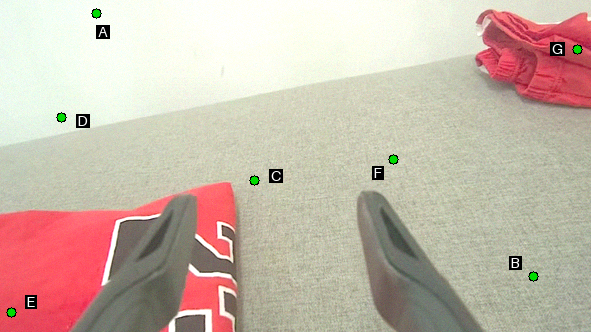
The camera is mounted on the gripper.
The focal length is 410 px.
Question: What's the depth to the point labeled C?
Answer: ~11.8 inches

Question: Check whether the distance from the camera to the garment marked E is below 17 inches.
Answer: yes

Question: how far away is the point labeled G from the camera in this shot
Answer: ~11.5 inches

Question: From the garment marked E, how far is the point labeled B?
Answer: ~10.1 inches

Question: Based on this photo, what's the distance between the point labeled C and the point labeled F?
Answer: ~4.0 inches

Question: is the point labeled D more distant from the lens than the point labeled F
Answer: yes

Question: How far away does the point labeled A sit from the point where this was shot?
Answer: ~24.1 inches

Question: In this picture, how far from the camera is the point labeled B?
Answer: ~7.5 inches

